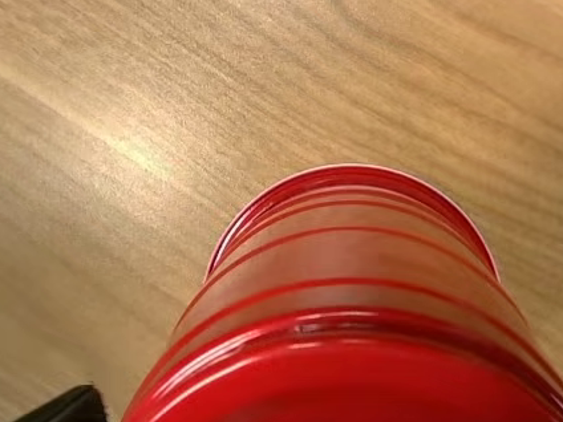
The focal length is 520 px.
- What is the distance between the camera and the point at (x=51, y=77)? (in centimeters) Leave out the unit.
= 17.0
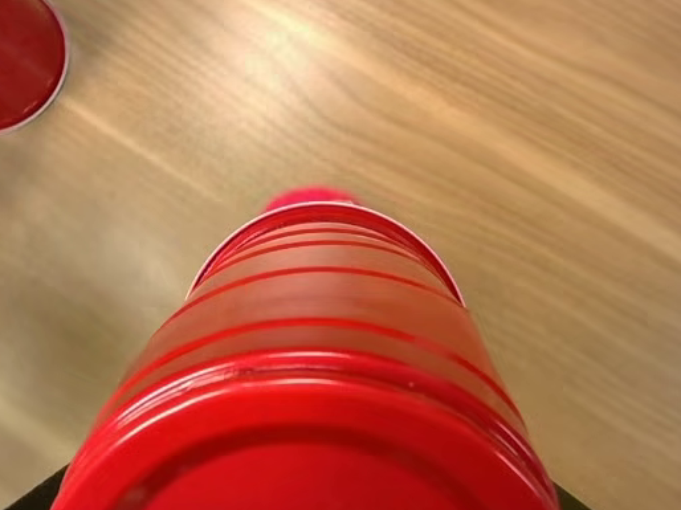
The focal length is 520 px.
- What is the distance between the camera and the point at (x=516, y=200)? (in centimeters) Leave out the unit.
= 29.1
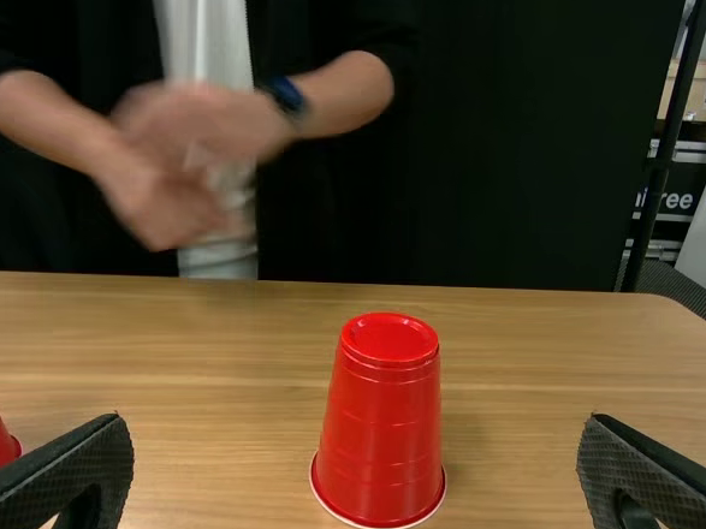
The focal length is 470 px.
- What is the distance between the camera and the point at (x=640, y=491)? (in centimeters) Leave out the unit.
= 7.4
